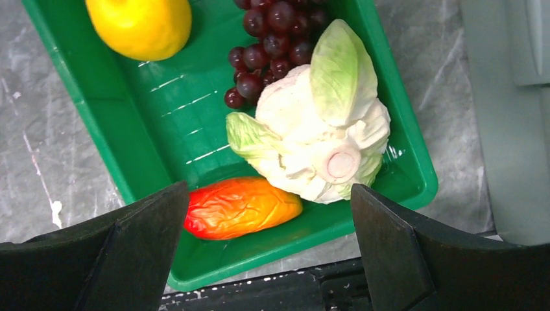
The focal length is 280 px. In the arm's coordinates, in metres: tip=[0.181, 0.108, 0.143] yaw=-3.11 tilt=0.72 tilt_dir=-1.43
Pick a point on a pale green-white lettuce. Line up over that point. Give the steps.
Pale green-white lettuce: pixel (312, 142)
Where the gripper would land: (281, 165)
Error right in the picture ≈ 0.023 m
Error up in the picture ≈ 0.018 m
Picture right, in the arm's axes = (cos(yaw), sin(yaw)) = (cos(-3.11), sin(-3.11)) = (-1.000, -0.032)
Picture up, in the arm's axes = (-sin(yaw), cos(yaw)) = (0.032, -1.000)
Move = error right · picture right + error up · picture up = 0.023 · (-1.000, -0.032) + 0.018 · (0.032, -1.000) = (-0.022, -0.019) m
New position = tip + move = (0.181, 0.108) + (-0.022, -0.019) = (0.159, 0.089) m
Distance to move = √((-0.022)² + (-0.019)²) = 0.029 m
Lined up to begin with (within 0.02 m)? 0.029 ≥ 0.02, so no
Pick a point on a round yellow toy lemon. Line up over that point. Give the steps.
Round yellow toy lemon: pixel (142, 27)
Where the gripper would land: (281, 165)
Error right in the picture ≈ -0.106 m
Error up in the picture ≈ 0.103 m
Picture right, in the arm's axes = (cos(yaw), sin(yaw)) = (cos(-3.11), sin(-3.11)) = (-1.000, -0.032)
Picture up, in the arm's axes = (-sin(yaw), cos(yaw)) = (0.032, -1.000)
Move = error right · picture right + error up · picture up = -0.106 · (-1.000, -0.032) + 0.103 · (0.032, -1.000) = (0.109, -0.100) m
New position = tip + move = (0.181, 0.108) + (0.109, -0.100) = (0.290, 0.008) m
Distance to move = √(0.109² + (-0.100)²) = 0.148 m
Lined up to begin with (within 0.02 m)? 0.148 ≥ 0.02, so no
